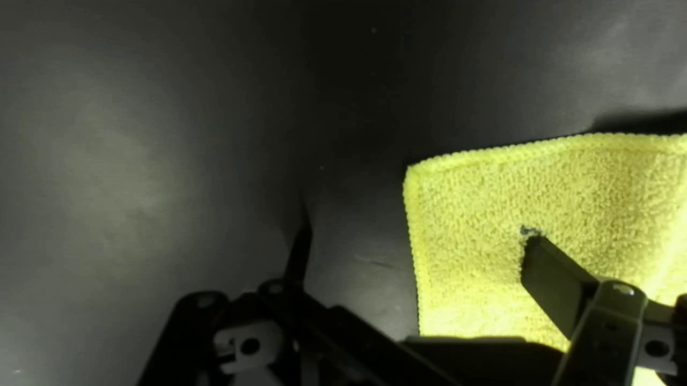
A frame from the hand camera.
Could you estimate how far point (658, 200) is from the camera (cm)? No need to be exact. 15 cm.
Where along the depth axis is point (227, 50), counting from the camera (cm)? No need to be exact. 14 cm.
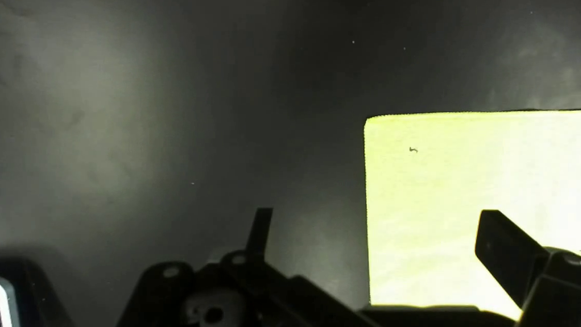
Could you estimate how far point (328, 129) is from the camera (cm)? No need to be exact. 37 cm.
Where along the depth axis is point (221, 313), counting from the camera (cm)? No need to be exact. 11 cm.
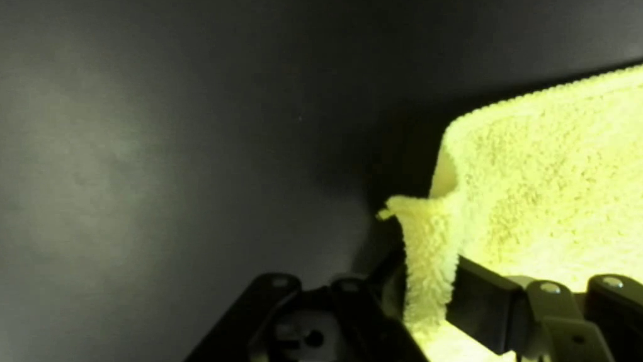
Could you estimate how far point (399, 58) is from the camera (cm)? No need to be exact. 16 cm.
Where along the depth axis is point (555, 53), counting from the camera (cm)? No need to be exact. 16 cm.
